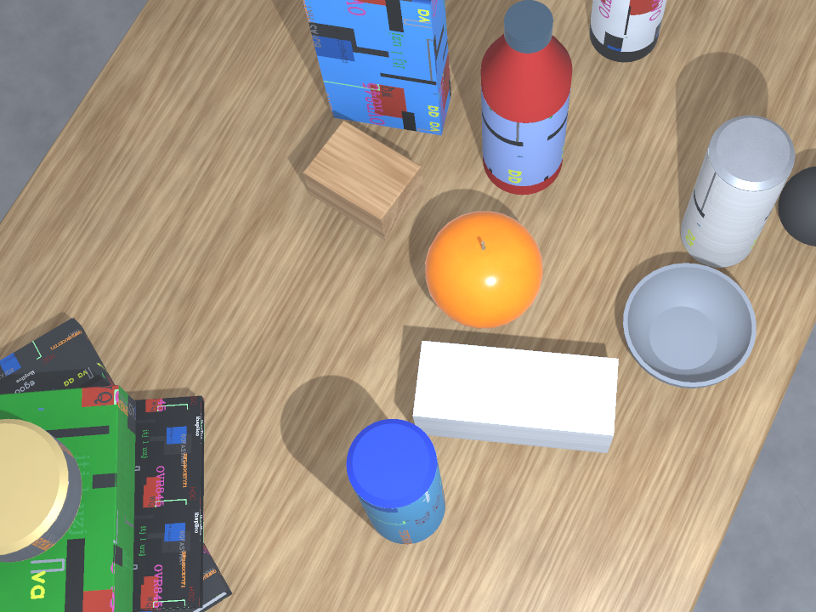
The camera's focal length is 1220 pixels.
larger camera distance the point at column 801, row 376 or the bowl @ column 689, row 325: point at column 801, row 376
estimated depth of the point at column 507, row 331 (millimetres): 872
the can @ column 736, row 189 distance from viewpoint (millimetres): 760
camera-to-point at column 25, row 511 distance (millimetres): 739
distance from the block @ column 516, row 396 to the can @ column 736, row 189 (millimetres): 193
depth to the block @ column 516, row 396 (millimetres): 805
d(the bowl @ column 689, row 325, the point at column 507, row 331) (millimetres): 128
